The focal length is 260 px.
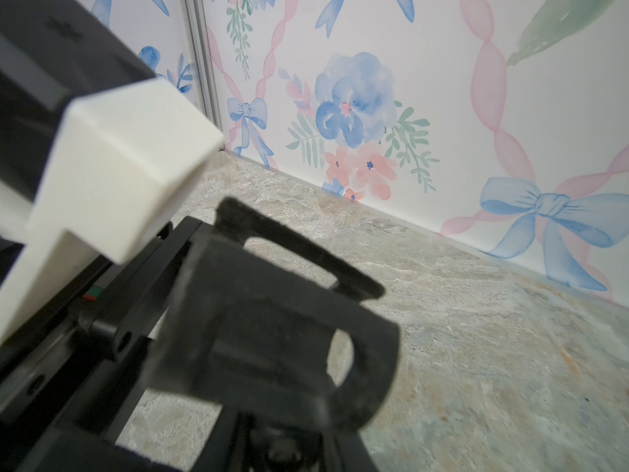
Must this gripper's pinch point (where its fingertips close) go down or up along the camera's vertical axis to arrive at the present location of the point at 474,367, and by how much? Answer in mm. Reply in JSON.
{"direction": "down", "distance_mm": 70}

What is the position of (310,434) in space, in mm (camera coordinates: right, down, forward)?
(-1, 47, 67)

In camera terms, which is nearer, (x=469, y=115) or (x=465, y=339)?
(x=465, y=339)

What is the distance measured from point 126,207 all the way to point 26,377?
0.068 metres

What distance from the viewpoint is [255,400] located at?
0.050 metres

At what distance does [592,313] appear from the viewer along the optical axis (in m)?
0.339

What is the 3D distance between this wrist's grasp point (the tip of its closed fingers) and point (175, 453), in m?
0.183

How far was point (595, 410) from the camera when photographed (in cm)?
25.7

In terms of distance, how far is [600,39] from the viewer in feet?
0.946

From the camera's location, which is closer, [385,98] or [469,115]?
[469,115]

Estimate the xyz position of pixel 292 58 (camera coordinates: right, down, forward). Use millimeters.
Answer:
(-43, -305, 484)

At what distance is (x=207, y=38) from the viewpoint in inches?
22.77

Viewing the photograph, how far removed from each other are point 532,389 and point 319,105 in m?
0.466

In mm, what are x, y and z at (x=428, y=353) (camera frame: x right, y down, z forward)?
(115, 113, 284)

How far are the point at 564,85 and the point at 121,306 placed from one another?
44.1 centimetres

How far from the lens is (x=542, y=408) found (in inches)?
10.03

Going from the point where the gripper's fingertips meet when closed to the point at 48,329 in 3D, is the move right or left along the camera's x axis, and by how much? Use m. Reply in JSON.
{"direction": "left", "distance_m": 0.078}

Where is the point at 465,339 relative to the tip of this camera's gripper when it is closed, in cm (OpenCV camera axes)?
(16.8, 5.2, 20.6)

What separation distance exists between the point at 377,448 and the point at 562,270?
34.8 cm

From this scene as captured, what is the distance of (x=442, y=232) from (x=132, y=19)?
68.4 centimetres

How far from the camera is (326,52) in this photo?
44.3 cm

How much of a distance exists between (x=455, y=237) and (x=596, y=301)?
16.4cm

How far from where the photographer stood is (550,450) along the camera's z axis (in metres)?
0.231

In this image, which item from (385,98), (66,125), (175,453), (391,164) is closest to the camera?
(66,125)

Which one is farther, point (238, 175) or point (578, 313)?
point (238, 175)

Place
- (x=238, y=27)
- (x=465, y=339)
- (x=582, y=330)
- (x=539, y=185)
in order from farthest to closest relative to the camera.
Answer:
(x=238, y=27) → (x=539, y=185) → (x=582, y=330) → (x=465, y=339)

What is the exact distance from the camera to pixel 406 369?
10.63 inches
